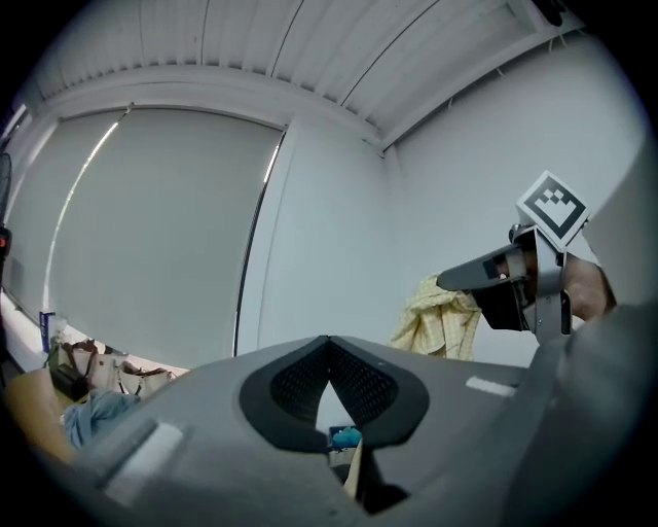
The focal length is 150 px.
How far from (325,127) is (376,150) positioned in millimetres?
599

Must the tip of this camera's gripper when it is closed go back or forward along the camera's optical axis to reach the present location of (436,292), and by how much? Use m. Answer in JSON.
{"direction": "forward", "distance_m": 0.071}

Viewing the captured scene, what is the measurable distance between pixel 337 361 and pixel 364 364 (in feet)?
0.096

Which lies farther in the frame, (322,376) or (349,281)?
(349,281)

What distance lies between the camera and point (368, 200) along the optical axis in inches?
45.65

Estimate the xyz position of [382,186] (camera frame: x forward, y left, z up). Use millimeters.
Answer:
(1287, -507, 685)

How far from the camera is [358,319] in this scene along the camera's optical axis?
92.6 centimetres

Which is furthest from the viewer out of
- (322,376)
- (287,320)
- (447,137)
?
(447,137)

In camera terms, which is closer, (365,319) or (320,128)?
(365,319)

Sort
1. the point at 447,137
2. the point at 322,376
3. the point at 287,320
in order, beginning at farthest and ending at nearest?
the point at 447,137
the point at 287,320
the point at 322,376

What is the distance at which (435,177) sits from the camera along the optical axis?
3.142ft

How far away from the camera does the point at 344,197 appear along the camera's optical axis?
41.58 inches

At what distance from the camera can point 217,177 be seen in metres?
0.817

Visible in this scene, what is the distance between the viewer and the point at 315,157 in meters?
1.009

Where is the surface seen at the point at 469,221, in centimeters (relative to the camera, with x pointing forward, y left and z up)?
(73.2, -86.2, 24.4)

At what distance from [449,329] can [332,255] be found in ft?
2.570

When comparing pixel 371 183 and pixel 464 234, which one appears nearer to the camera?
pixel 464 234

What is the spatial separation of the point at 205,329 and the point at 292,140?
4.392ft

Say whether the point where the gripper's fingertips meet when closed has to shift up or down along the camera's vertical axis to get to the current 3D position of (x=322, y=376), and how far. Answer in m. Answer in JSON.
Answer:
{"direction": "down", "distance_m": 0.027}

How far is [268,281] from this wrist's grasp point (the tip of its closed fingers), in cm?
69.9

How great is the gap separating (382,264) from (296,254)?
2.084 ft

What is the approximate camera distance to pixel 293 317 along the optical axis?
762 millimetres

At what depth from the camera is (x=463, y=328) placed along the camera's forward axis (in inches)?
6.18

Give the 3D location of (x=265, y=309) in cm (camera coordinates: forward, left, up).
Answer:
(71.1, 29.9, -23.1)

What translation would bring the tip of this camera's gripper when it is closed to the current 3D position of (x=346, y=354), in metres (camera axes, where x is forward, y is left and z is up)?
(-0.026, -0.004, -0.002)

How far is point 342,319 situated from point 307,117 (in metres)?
1.641

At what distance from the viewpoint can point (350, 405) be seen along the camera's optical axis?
8.0cm
